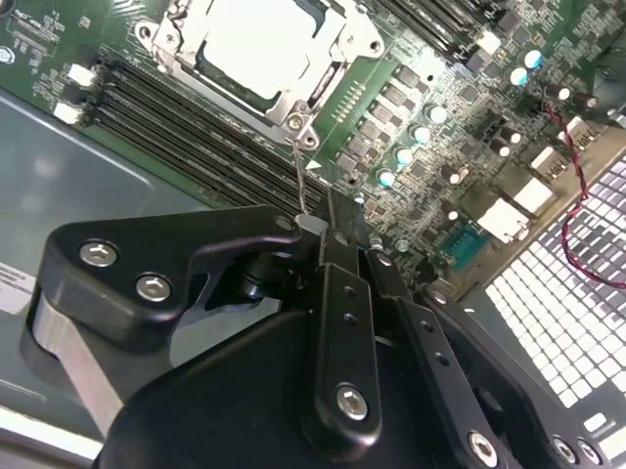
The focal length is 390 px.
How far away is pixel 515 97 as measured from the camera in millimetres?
201

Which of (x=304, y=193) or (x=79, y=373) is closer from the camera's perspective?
(x=79, y=373)

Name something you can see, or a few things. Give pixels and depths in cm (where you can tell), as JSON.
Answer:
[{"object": "small flat silvery-grey square cpu", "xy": [256, 44], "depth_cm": 18.1}, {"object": "thin wire lever", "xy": [300, 176]}]

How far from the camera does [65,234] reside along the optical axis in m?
0.070

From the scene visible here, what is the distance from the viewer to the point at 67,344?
68 millimetres

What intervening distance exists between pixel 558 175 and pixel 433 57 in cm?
9.1

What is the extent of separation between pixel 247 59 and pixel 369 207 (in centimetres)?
10.3

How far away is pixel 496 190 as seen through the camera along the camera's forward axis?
20.9 centimetres

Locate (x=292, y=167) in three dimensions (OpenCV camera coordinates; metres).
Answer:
(-0.010, -0.036, 0.216)

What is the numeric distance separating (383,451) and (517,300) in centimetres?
15.2

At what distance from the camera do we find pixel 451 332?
10.7cm

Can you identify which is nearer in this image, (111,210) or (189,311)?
(189,311)

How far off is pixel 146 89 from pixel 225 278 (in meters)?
0.137

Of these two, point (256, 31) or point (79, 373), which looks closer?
point (79, 373)

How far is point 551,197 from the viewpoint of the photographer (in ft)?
0.641

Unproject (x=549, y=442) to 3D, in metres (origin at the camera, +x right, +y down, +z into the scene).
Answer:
(0.048, 0.042, 0.077)

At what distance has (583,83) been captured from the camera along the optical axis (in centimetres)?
19.8

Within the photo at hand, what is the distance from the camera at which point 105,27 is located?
0.603ft
